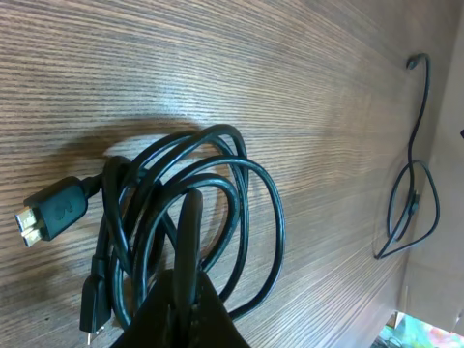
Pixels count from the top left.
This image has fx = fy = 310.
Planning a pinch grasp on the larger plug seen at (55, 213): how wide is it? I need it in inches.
about 0.6 in
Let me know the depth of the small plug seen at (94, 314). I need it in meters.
about 0.125 m
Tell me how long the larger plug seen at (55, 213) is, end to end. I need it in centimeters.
about 2.6 cm
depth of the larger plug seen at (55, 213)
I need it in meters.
about 0.110 m
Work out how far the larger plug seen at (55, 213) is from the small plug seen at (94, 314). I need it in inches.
about 1.8 in
